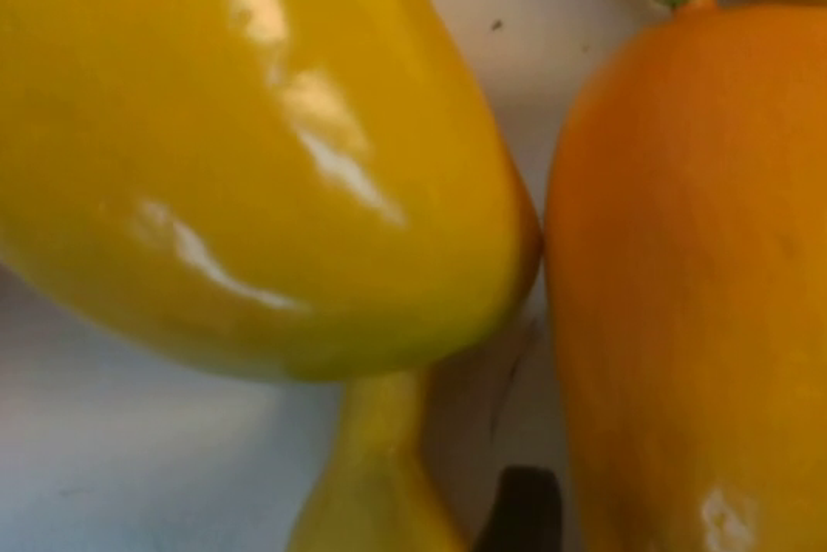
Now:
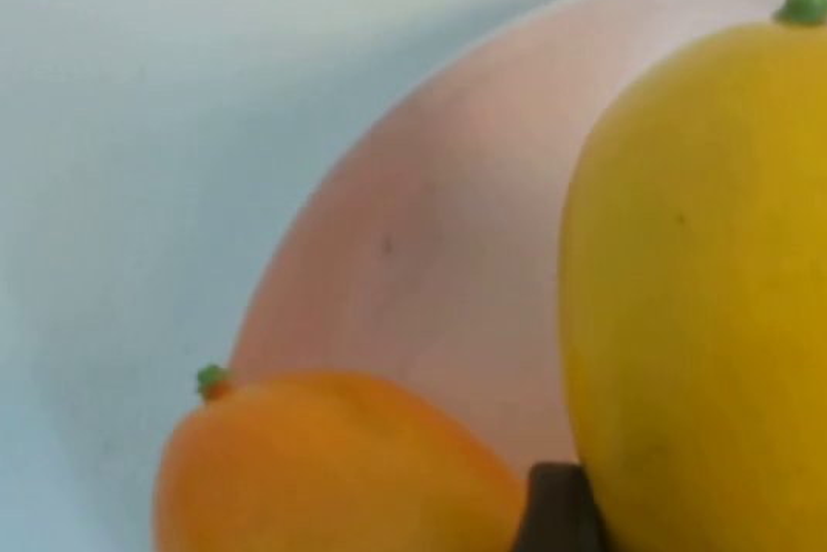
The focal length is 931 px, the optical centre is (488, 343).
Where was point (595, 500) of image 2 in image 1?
on the gripper
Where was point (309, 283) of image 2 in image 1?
out of view
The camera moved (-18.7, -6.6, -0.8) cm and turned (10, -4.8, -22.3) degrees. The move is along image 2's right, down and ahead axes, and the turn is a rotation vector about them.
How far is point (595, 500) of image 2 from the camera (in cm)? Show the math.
Same point in image 1: it moves with the camera, so can't triangulate
Estimated depth: about 9.9 cm
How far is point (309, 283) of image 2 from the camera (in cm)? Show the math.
Same point in image 1: out of view, so can't triangulate
Estimated depth: about 17.6 cm
